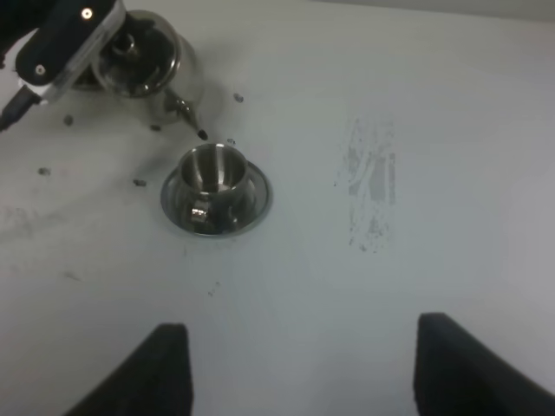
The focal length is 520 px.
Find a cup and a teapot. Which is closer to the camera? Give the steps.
Cup: pixel (213, 169), depth ≈ 45.5 cm
Teapot: pixel (146, 68), depth ≈ 38.5 cm
Comparison: 38.5 < 45.5
Answer: teapot
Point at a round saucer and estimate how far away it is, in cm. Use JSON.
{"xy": [252, 205], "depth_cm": 45.2}
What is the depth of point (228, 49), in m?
0.619
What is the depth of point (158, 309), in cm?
39.6
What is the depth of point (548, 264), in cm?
43.8
